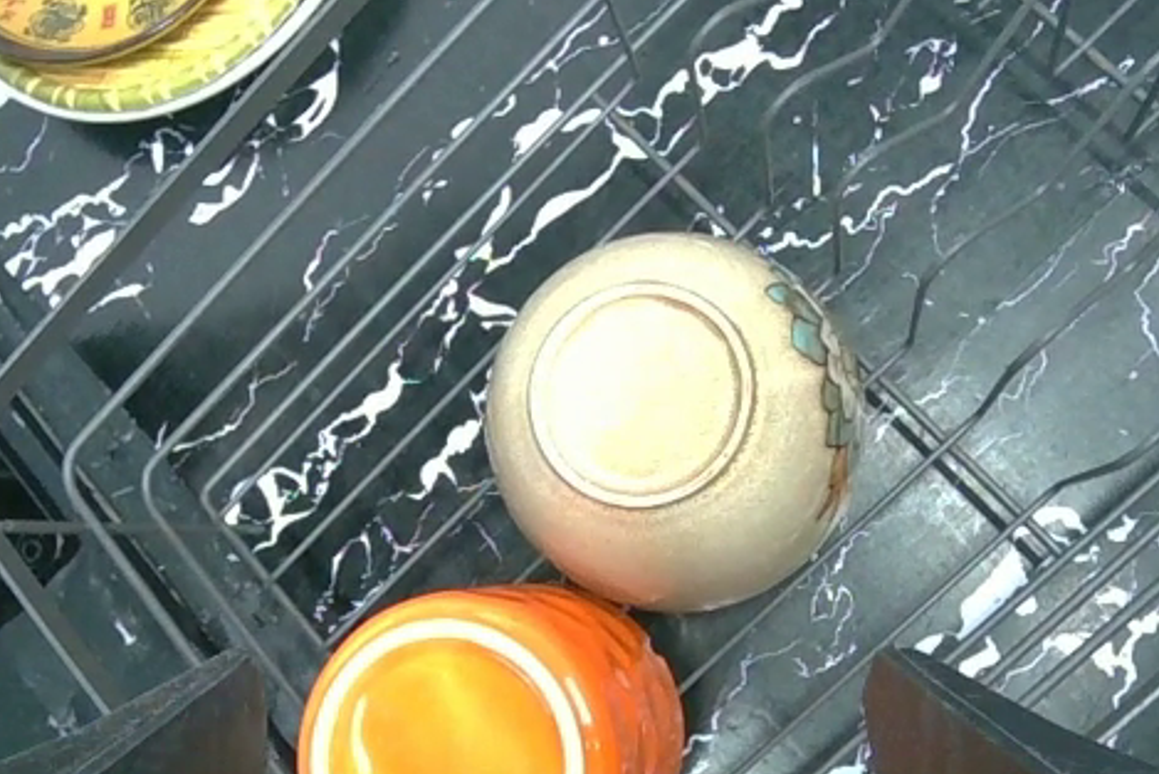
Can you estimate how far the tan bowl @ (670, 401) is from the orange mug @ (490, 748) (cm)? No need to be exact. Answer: 10
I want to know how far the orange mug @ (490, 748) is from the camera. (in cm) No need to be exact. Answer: 26
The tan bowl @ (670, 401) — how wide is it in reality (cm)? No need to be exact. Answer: 10
